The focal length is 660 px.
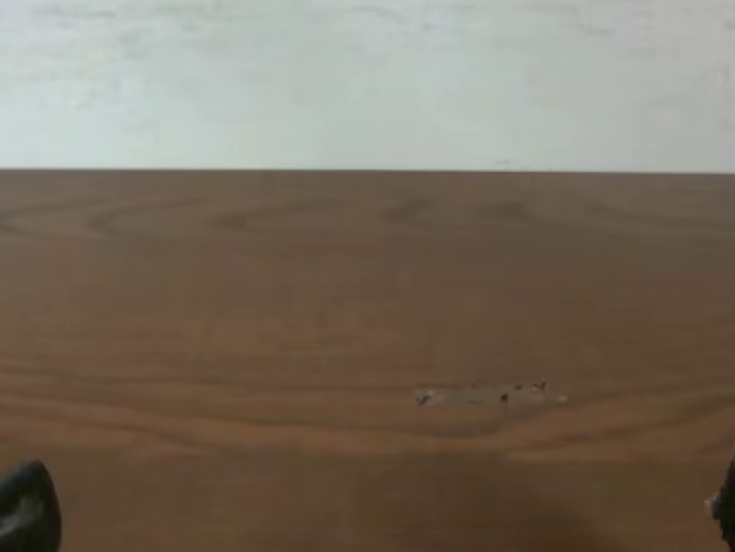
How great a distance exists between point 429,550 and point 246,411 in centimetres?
12.2

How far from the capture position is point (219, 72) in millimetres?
573

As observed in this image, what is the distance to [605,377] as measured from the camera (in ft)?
1.200

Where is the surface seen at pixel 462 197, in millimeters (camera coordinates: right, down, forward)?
(81, -67, 565)

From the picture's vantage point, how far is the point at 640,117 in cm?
57.7

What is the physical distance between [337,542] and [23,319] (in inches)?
10.35

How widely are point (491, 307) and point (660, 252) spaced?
0.152 m

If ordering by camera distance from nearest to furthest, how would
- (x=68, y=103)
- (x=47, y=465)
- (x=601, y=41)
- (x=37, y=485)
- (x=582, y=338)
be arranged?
(x=37, y=485) → (x=47, y=465) → (x=582, y=338) → (x=601, y=41) → (x=68, y=103)

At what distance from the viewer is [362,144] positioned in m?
0.601

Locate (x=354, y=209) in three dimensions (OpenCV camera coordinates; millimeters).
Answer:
(-11, -54, 548)

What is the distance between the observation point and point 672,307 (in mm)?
421

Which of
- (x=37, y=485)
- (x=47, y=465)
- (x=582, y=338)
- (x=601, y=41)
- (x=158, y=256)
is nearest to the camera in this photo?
(x=37, y=485)

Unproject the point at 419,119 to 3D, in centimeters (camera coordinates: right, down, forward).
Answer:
(4.6, -13.8, 58.7)

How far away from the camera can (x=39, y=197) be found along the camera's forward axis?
574 millimetres

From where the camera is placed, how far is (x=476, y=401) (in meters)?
0.351

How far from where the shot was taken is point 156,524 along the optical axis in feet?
0.943

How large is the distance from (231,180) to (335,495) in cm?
36.9

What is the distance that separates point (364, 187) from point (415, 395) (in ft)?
0.887

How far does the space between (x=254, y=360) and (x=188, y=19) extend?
323 millimetres

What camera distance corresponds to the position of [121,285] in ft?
1.487

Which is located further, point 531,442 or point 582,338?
point 582,338

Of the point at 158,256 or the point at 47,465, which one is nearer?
the point at 47,465

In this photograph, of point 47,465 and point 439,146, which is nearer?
point 47,465
